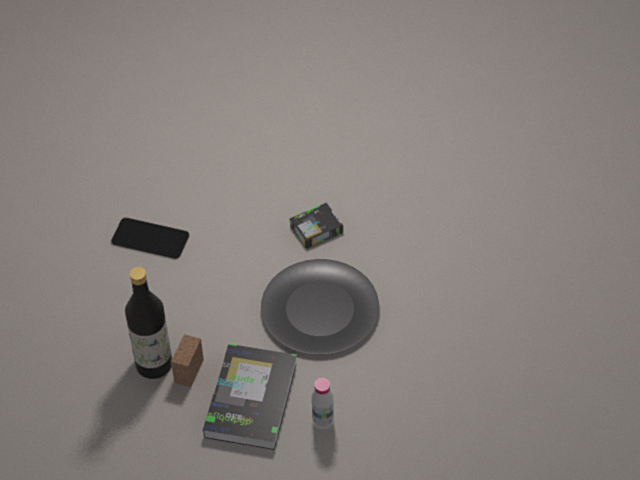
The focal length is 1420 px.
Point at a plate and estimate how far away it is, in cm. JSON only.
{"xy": [320, 306], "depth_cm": 298.4}
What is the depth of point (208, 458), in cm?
276.2
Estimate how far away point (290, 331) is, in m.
2.938
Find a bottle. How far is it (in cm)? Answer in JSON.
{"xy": [322, 404], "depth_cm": 272.8}
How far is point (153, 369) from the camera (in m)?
2.853
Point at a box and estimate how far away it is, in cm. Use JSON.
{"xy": [316, 225], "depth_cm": 309.1}
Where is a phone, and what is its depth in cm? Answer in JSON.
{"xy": [150, 238], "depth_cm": 310.1}
